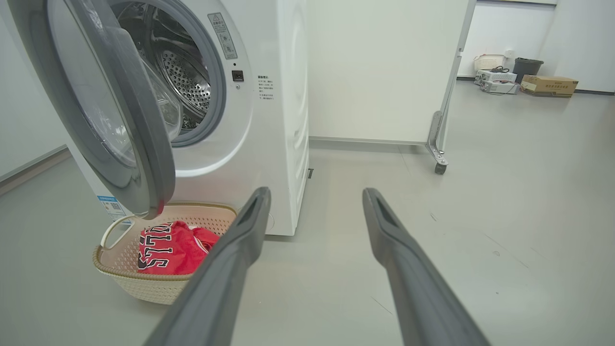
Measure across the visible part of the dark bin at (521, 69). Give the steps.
True span ≈ 22.0 cm
Opposite edges: (513, 68), (536, 73)
Span in the image = sqrt((536 - 513)^2 + (73 - 68)^2) = 24 px
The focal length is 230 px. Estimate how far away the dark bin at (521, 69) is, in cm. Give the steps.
Distance = focal length * true span / span in the image = 230 * 22.0 / 24 = 210.8 cm
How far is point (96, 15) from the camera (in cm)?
22.3
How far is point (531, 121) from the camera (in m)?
1.521
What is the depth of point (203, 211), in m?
0.624
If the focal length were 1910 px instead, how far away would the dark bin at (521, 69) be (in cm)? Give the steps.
Distance = focal length * true span / span in the image = 1910 * 22.0 / 24 = 1750.8 cm
